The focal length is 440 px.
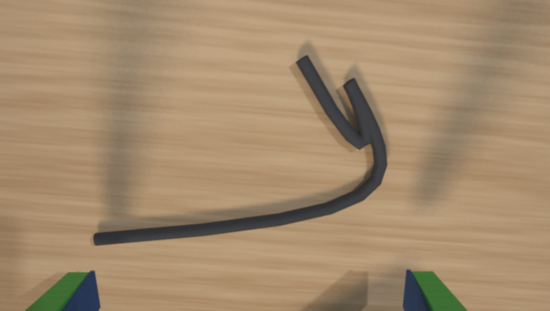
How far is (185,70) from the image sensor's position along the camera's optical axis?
0.14 meters

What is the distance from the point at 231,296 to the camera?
16.3cm

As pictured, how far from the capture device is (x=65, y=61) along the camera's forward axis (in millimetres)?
137

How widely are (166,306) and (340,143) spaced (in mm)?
89

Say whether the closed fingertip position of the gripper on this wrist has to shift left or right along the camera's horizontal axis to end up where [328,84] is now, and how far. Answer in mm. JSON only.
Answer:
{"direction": "right", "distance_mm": 25}

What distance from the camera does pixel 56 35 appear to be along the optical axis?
0.14 m

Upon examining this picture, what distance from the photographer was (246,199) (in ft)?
0.50

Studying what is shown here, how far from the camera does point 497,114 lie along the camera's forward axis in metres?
0.14

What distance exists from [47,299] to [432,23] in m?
0.14

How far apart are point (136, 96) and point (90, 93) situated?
1.5 cm

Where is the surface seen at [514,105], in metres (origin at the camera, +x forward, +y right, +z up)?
(0.145, 0.079, 0.016)

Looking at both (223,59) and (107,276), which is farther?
(107,276)

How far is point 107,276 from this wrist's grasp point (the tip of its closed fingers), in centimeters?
5.7

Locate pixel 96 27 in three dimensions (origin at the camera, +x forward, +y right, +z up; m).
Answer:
(0.135, -0.055, 0.040)

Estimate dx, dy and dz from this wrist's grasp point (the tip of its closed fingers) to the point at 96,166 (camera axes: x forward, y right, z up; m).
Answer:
(0.008, -0.052, 0.039)

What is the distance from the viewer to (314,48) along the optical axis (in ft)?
0.45

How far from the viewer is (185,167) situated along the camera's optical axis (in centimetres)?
14.8

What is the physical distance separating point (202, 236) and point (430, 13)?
10.6 centimetres

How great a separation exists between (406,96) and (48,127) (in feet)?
0.39

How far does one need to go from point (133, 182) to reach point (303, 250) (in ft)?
0.21

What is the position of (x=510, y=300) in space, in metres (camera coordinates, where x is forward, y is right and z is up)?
(0.167, 0.090, -0.056)

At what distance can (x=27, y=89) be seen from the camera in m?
0.14
